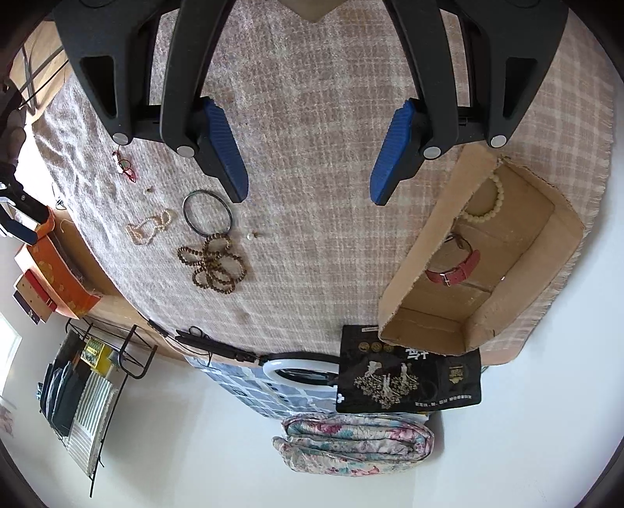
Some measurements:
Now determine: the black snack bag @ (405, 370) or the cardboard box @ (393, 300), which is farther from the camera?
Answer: black snack bag
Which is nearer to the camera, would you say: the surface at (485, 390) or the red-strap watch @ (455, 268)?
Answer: red-strap watch @ (455, 268)
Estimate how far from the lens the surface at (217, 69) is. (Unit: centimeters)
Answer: 15.6
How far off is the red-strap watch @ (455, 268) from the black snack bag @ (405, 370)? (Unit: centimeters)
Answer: 20.0
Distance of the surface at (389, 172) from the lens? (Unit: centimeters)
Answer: 8.7
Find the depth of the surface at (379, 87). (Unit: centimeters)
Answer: 15.7
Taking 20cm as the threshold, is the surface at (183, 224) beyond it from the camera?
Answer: yes
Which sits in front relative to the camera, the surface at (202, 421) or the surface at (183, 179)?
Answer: surface at (183, 179)
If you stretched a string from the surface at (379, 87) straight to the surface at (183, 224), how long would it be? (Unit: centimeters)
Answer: 28.0
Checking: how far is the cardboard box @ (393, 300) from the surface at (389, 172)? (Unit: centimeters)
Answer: 20.6
